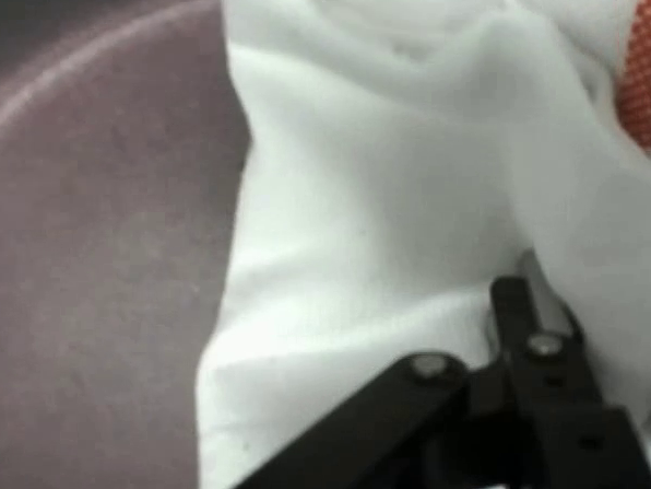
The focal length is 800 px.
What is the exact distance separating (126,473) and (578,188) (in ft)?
0.445

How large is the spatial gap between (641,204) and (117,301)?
0.121 metres

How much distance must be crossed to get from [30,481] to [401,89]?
13.8cm

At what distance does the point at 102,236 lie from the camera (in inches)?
7.44

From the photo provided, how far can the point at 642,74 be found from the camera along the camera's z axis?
13.9cm

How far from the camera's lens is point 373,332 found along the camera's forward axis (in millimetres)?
153

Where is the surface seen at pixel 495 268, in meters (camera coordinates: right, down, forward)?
(0.032, 0.005, 0.150)

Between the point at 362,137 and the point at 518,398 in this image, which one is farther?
the point at 362,137

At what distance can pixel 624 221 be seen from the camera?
128 mm

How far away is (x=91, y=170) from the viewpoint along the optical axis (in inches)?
7.26

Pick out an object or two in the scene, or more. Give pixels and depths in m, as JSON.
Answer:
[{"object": "towel", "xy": [390, 146], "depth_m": 0.147}, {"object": "black pan", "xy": [63, 319], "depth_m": 0.196}]

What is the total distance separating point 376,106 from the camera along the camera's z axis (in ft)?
0.478

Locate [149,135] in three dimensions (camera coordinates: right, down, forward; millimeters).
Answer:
(-37, -24, 181)

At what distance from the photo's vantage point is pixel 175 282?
190 millimetres

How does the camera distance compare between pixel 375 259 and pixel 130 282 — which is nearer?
pixel 375 259

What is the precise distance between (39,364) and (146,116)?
0.065 m

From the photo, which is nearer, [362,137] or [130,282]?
[362,137]

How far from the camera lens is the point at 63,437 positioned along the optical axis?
20.6 centimetres
